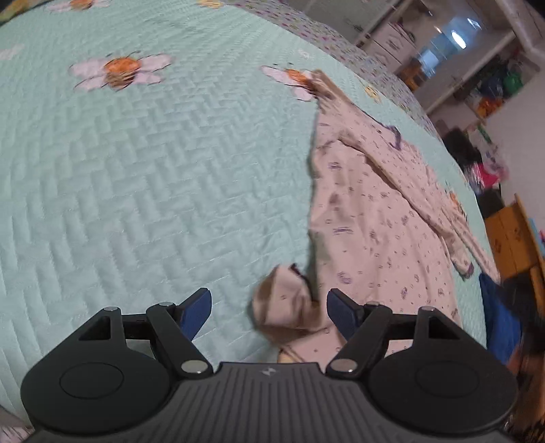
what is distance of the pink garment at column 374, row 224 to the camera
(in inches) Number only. 11.7
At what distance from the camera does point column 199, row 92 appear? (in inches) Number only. 10.7
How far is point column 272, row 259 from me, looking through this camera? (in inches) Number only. 8.4
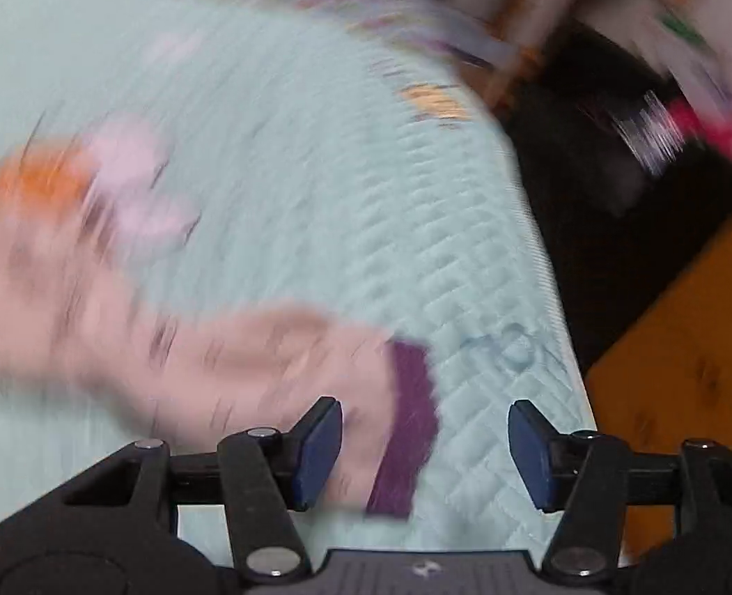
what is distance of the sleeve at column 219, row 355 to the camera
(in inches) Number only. 7.7
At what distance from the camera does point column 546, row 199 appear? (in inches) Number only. 42.7
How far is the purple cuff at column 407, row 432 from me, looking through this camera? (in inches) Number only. 8.2
